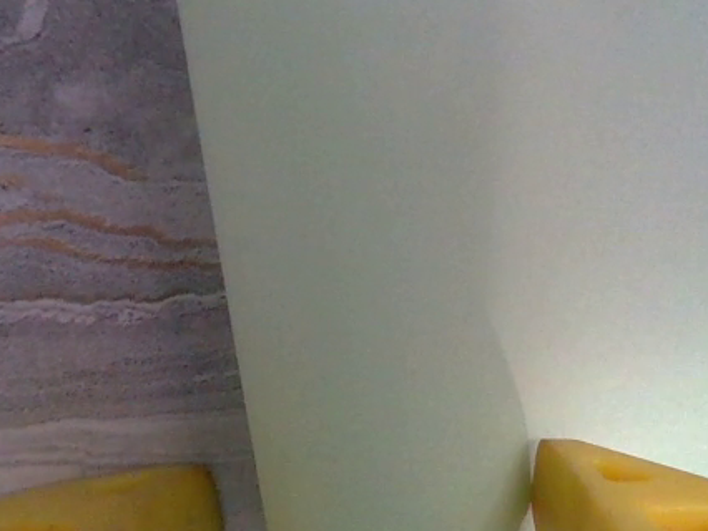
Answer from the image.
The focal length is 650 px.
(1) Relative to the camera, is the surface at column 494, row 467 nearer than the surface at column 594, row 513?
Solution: no
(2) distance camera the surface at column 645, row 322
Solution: Maybe 4.0 in.
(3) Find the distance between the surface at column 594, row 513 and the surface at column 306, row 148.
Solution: That's roughly 2.1 in.
